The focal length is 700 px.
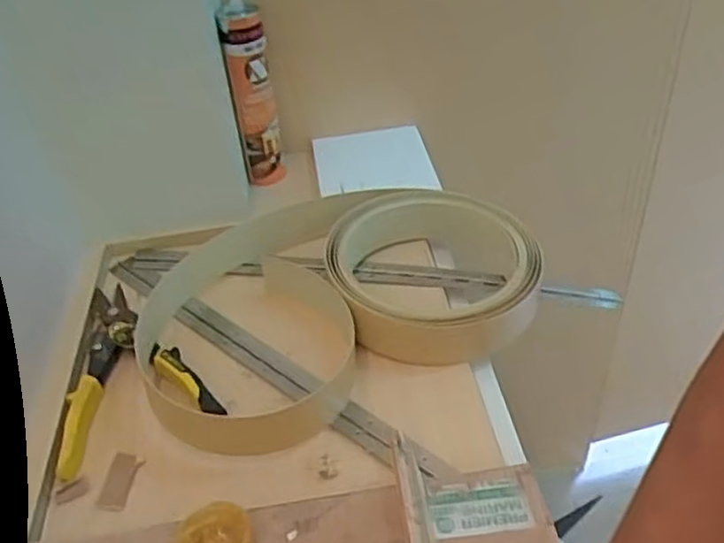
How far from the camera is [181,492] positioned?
1.864ft

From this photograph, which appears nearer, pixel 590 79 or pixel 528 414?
pixel 590 79

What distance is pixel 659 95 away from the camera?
99.7 cm

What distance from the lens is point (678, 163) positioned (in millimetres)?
1160

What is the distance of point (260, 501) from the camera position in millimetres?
558

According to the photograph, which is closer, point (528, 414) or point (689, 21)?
point (689, 21)

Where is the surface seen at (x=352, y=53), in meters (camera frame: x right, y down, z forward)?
(-0.011, -0.256, 0.819)

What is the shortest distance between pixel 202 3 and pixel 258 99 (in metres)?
0.12

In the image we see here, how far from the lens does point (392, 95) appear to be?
0.92m

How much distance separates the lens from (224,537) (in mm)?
486

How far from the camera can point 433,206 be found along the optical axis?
2.477 ft

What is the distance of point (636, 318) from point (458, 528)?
1054 millimetres

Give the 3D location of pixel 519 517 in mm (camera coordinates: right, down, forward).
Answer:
(111, 174, 493)

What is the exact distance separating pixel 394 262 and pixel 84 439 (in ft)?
1.17

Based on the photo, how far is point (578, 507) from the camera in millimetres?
1376

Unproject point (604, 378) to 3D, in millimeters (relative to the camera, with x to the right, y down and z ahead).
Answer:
(513, 228, 1480)

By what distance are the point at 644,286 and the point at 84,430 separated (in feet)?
3.62

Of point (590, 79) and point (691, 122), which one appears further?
point (691, 122)

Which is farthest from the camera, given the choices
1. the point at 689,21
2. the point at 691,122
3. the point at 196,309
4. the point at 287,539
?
the point at 691,122

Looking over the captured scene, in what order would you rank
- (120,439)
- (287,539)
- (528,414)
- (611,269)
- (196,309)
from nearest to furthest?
1. (287,539)
2. (120,439)
3. (196,309)
4. (611,269)
5. (528,414)

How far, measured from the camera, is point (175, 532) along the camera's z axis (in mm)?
504

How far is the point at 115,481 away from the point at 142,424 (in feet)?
0.18

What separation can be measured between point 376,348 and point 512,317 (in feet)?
0.42
